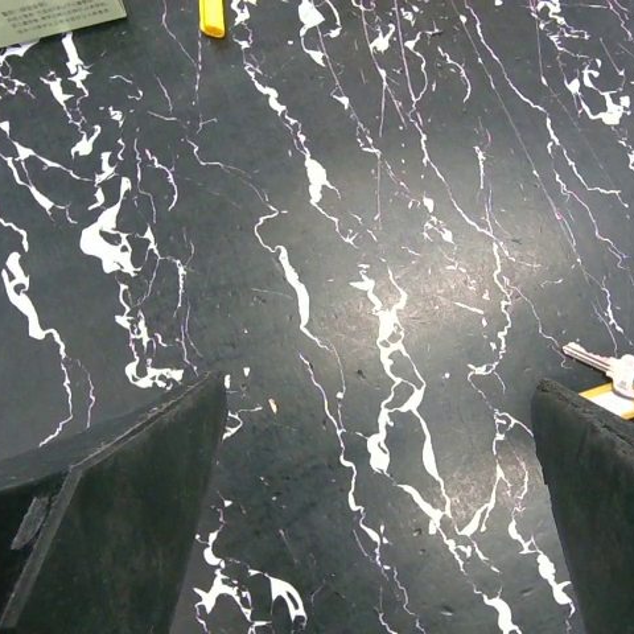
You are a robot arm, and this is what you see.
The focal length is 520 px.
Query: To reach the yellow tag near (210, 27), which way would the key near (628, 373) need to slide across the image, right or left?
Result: left
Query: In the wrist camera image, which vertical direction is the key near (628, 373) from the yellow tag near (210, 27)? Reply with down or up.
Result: down
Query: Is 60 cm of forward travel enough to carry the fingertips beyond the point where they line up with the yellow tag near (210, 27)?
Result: yes
